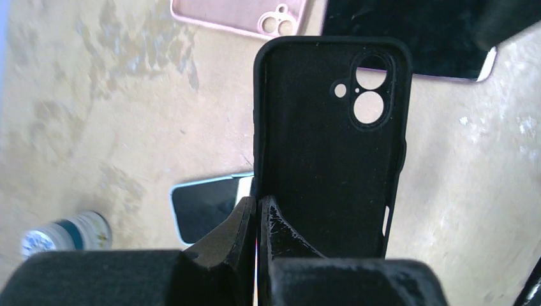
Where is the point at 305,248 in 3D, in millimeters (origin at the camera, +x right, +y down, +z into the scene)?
(9, 26, 77)

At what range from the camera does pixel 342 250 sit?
162mm

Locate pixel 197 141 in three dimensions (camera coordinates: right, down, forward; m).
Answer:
(-0.090, -0.017, 0.321)

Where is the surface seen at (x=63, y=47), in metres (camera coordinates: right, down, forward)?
(-0.288, -0.148, 0.370)

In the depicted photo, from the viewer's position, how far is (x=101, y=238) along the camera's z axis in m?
0.367

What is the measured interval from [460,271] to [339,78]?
235 mm

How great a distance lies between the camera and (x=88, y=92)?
365mm

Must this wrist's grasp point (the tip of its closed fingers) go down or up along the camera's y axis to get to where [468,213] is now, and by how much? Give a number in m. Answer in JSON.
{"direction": "down", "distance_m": 0.027}

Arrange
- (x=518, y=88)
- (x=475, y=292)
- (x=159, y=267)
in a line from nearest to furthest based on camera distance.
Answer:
(x=159, y=267) → (x=518, y=88) → (x=475, y=292)

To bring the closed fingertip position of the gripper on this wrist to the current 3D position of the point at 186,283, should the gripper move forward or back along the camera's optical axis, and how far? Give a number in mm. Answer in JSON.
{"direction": "back", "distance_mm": 109}

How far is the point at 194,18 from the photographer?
0.989 feet

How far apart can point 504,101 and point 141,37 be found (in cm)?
38.1

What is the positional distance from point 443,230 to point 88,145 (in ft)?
1.441

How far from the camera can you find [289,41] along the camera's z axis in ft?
0.407

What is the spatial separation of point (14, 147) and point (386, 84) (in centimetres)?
54.5

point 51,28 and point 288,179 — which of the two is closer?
point 288,179

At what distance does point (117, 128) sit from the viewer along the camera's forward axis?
0.356 meters

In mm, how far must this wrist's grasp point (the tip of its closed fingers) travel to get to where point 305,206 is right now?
25

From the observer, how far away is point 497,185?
23.5 centimetres

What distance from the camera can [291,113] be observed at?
13.7cm

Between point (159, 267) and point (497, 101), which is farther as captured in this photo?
point (497, 101)

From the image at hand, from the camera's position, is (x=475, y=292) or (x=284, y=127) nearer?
(x=284, y=127)

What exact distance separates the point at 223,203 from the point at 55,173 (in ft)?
0.936

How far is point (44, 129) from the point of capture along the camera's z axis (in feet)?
1.309

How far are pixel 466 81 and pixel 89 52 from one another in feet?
1.422

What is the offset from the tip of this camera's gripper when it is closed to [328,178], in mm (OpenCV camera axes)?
(37, -12, 0)

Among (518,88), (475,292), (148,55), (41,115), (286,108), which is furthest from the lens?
(41,115)
